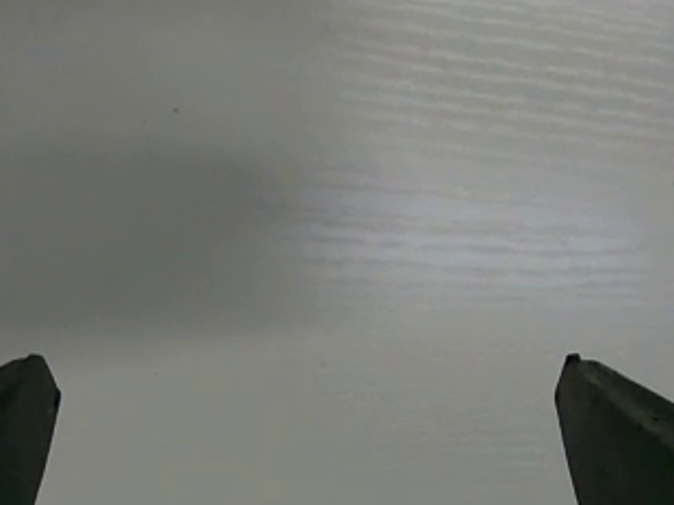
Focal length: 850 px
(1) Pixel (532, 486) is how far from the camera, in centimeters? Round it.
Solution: 27
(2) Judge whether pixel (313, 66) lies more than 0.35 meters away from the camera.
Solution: No.
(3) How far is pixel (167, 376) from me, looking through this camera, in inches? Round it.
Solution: 9
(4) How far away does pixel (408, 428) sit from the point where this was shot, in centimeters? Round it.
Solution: 25
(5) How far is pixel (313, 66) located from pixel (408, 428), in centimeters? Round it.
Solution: 11
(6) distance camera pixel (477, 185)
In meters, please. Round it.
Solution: 0.21
